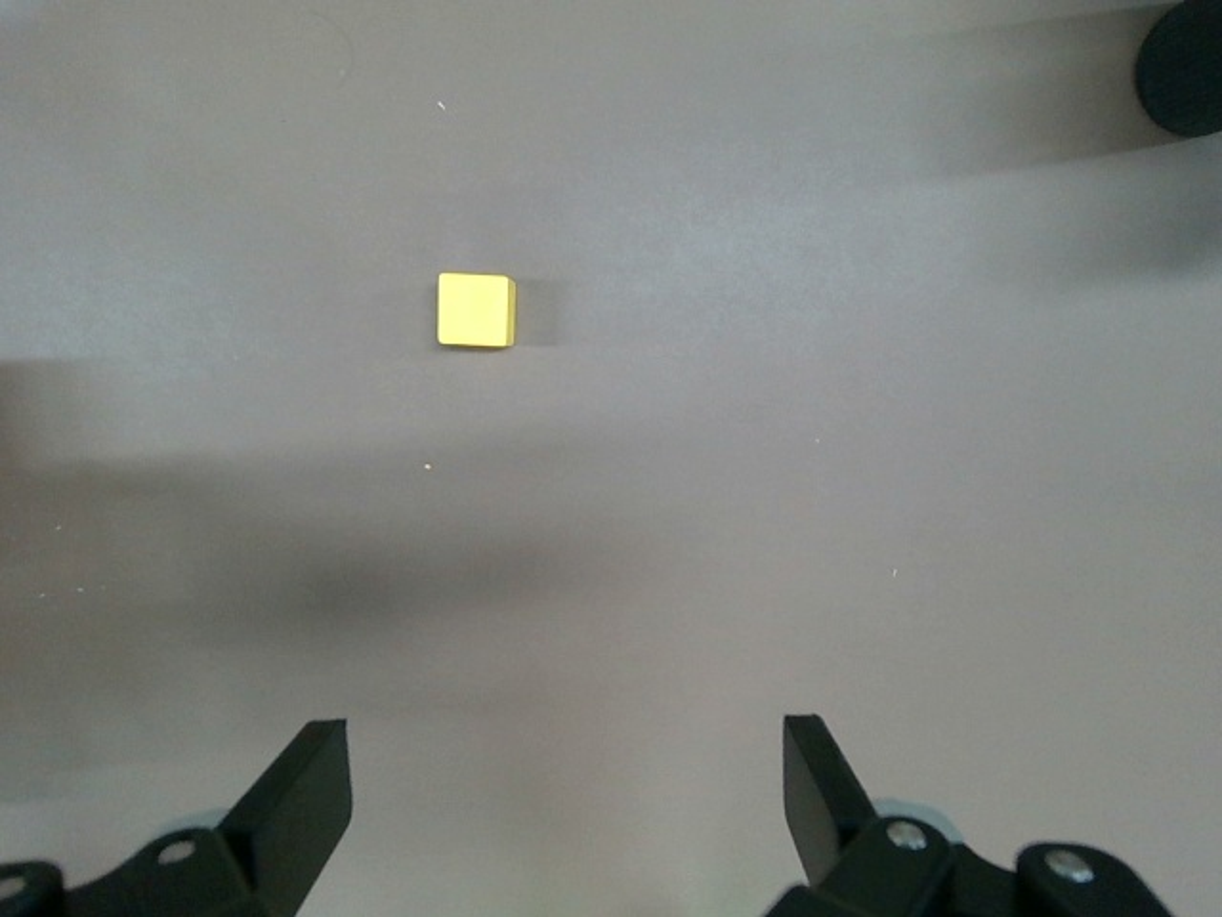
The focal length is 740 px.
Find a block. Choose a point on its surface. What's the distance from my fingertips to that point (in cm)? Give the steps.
Where the fingertips would meet: pixel (567, 730), depth ≈ 16.4 cm
Block: pixel (476, 308), depth ≈ 52.2 cm
Ahead = object depth − fingertip depth = 52.2 − 16.4 = 35.8 cm
Right of the fingertips ≈ -8.8 cm
Down from the fingertips ≈ -16.8 cm
Straight-line distance = √(ahead² + right² + down²) = √(35.8² + (-8.8)² + (-16.8)²) = 40.5 cm
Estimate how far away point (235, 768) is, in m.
0.64
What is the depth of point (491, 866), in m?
0.65
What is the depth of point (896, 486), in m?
0.59
